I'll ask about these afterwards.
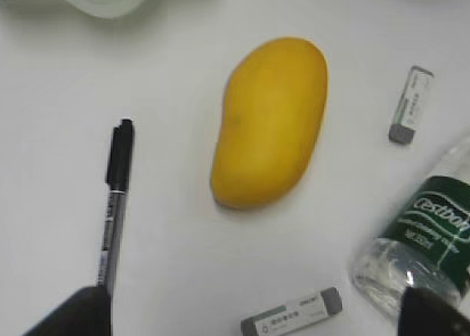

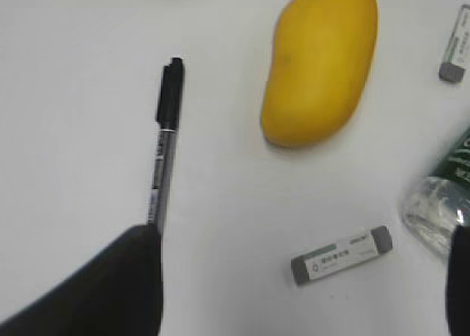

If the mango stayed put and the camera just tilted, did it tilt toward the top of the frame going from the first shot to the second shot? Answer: No
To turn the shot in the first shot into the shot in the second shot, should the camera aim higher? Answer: No
